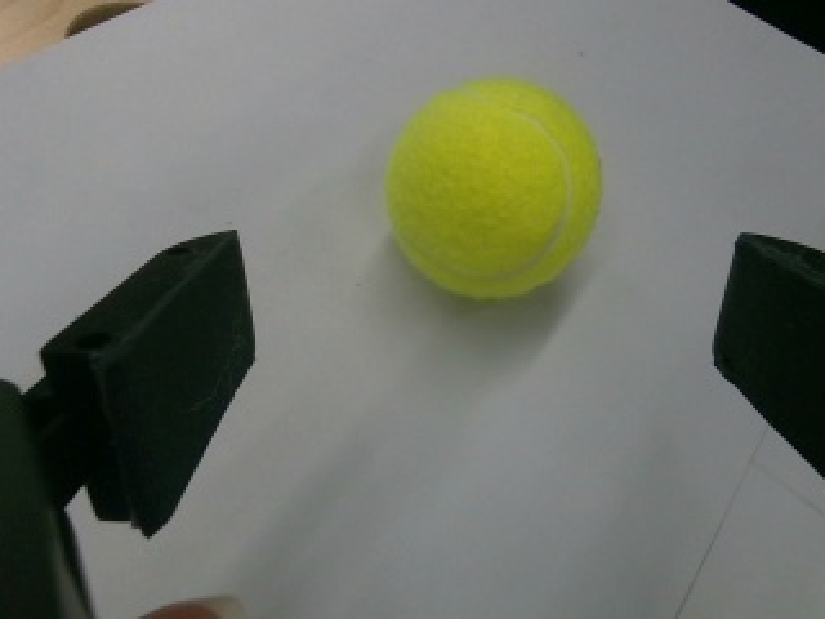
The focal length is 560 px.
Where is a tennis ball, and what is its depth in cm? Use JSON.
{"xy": [491, 186], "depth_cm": 14.4}
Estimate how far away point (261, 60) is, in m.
0.237
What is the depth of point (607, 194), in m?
0.229
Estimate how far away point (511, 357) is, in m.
0.183
